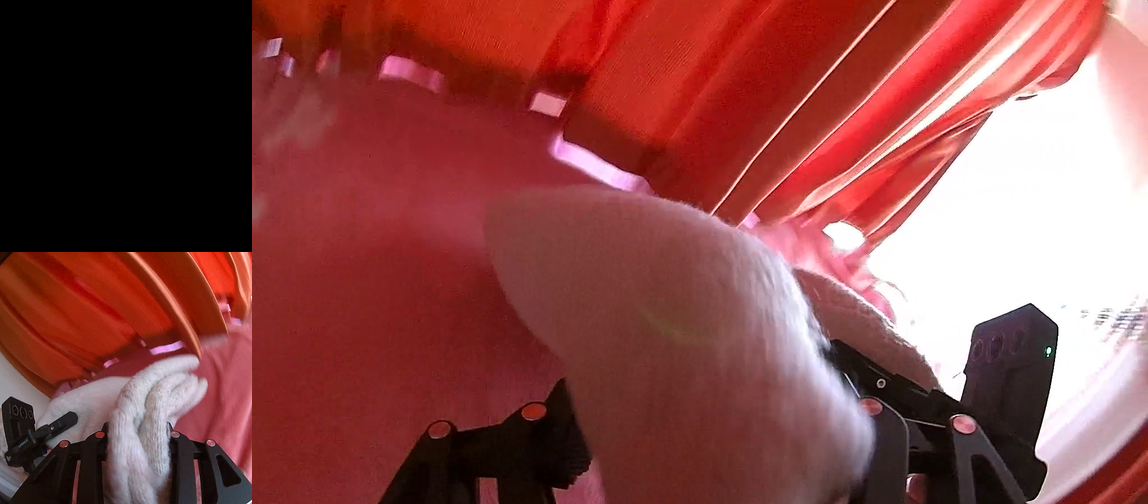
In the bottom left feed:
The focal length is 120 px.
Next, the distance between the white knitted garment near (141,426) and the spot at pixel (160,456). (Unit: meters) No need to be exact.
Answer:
0.03 m
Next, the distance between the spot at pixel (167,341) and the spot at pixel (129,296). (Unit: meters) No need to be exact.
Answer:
0.21 m
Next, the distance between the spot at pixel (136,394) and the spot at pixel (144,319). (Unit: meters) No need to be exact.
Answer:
0.35 m
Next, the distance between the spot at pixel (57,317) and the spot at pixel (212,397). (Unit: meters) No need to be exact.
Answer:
0.57 m
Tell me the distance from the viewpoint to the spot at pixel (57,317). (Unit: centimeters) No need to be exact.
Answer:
38 cm
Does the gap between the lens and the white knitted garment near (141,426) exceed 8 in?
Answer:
no
